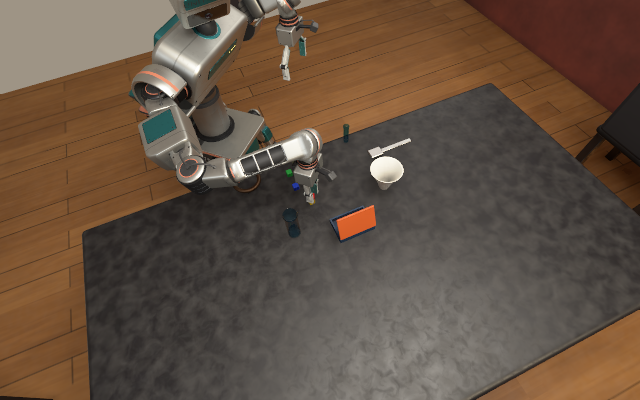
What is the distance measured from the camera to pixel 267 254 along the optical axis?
3.758 feet

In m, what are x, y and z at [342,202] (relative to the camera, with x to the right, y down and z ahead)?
(0.082, 0.009, 1.239)

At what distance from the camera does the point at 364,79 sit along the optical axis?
2.713m

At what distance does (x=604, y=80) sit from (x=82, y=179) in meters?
3.634

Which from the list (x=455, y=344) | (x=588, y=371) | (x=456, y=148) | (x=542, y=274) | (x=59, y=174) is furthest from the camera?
(x=59, y=174)

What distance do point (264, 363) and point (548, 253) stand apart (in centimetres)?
94.4

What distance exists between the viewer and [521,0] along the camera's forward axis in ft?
8.863

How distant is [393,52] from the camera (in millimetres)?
2877

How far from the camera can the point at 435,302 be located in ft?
3.385

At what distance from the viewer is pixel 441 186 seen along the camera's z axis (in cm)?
125.3

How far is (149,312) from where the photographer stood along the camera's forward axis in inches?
41.81

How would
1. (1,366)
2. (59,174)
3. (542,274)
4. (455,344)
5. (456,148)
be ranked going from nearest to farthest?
(455,344) < (542,274) < (456,148) < (1,366) < (59,174)

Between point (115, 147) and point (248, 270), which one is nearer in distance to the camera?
point (248, 270)

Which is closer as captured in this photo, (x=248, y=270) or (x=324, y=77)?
(x=248, y=270)

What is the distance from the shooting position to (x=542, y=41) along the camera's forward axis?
8.740ft

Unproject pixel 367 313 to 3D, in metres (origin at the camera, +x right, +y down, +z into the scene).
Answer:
(0.142, 0.341, 1.025)

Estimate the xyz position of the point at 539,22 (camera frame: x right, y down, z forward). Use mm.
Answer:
(1690, -1366, 2630)

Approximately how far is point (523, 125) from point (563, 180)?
0.927ft

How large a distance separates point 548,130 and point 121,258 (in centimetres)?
260.8

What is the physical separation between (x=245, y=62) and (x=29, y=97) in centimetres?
179.2

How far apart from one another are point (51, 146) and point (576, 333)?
125.68 inches

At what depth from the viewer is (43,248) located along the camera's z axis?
204.9cm

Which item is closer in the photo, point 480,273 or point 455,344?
point 455,344
